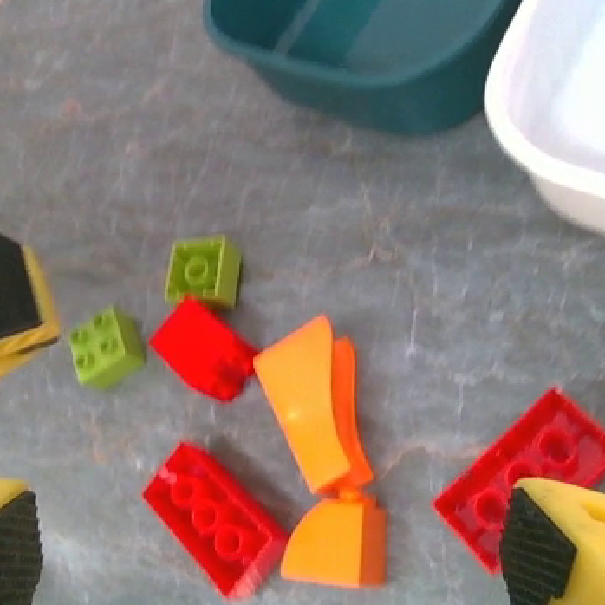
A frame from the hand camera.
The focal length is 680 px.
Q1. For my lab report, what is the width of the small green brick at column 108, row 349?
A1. 3.8 cm.

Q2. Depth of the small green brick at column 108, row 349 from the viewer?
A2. 35.1 cm.

